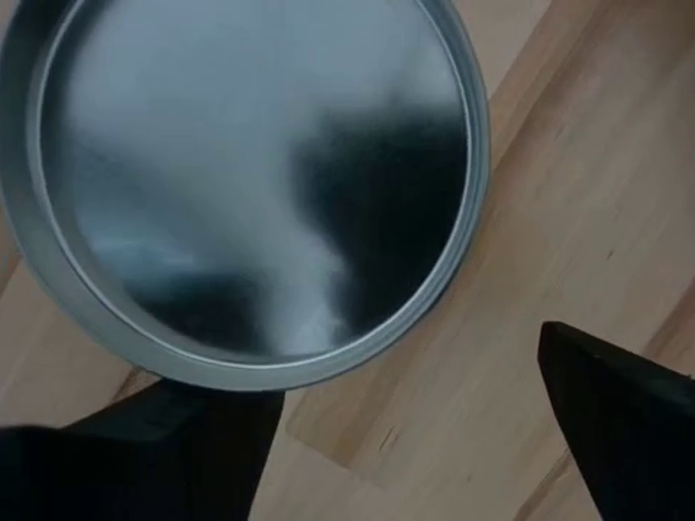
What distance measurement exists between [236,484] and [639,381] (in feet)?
0.221

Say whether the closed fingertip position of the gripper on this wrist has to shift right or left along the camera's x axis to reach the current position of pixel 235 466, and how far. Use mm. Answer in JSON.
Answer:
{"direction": "left", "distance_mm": 36}

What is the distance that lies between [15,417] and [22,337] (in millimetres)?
27

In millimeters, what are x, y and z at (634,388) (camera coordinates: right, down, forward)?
(46, 20, 71)

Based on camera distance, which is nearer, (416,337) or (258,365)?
(258,365)

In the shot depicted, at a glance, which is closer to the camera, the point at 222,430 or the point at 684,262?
the point at 222,430

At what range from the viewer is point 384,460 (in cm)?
15.5

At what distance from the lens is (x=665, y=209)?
14.2 cm

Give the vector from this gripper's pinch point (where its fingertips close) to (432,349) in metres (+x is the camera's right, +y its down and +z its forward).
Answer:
(0.010, 0.009, 0.042)

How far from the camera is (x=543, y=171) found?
143 mm

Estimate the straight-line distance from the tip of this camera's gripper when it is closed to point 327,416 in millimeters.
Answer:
60

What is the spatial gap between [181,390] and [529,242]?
0.113m

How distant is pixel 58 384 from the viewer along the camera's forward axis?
15.6 centimetres

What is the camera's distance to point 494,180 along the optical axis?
144 millimetres

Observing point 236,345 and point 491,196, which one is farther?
point 491,196

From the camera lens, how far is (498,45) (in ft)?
0.456

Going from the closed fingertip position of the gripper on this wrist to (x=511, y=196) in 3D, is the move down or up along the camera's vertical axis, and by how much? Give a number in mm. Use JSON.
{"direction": "up", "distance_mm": 40}

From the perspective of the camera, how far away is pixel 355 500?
0.157 m

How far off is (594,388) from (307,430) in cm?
9.9

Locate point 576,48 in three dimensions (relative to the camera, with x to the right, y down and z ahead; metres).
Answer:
(0.070, -0.065, 0.138)

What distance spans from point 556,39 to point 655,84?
0.112 feet

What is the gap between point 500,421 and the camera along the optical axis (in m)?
0.152

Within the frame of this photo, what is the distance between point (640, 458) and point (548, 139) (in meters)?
0.100

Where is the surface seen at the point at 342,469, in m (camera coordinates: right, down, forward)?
(-0.002, 0.070, 0.156)

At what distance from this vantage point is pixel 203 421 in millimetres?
65
